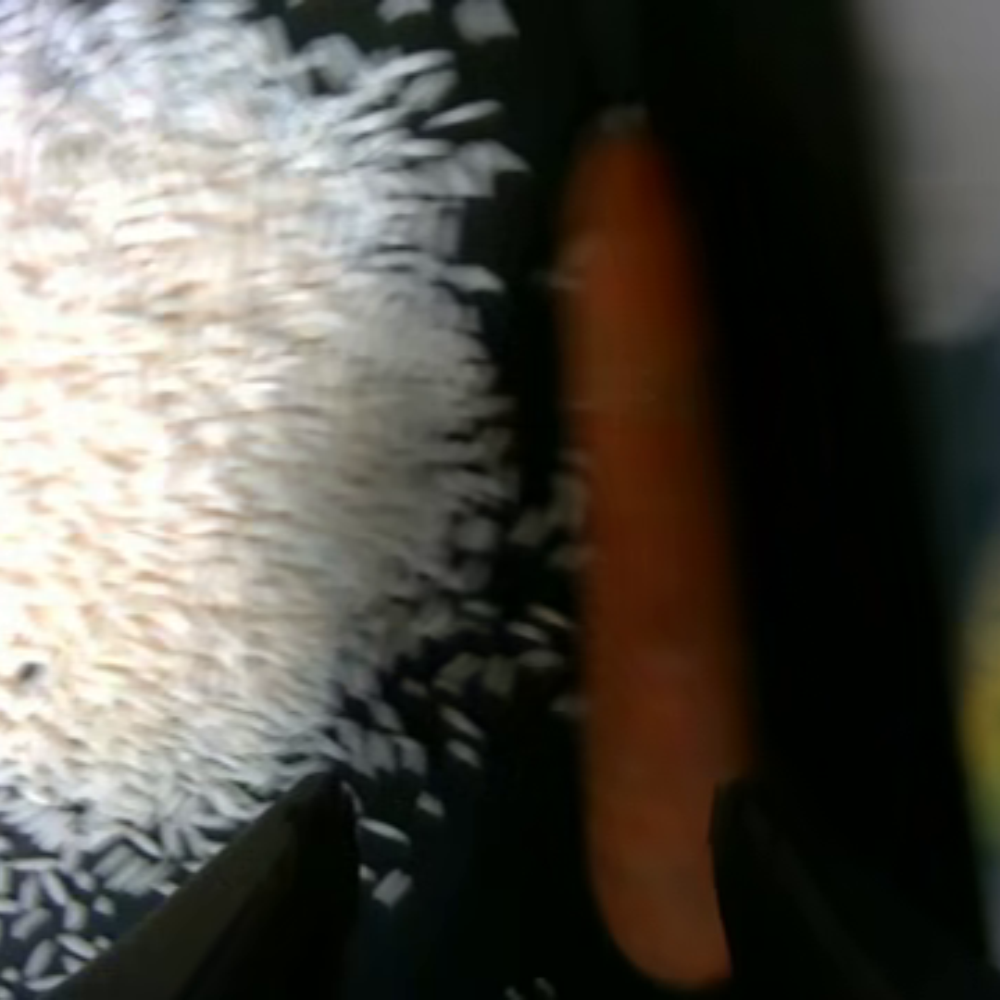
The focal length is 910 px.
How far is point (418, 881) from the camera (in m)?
0.15
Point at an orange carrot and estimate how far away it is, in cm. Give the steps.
Position in the image: (665, 634)
Edge pixels: (593, 561), (729, 555)
Apparent span = √((729 − 593)² + (561 − 555)²) = 136 px
Real span ≈ 2.0 cm
Depth = focal length × real span / apparent span = 910 × 2.0 / 136 = 13.4 cm
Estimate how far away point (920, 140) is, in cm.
14.2
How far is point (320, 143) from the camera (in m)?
0.12
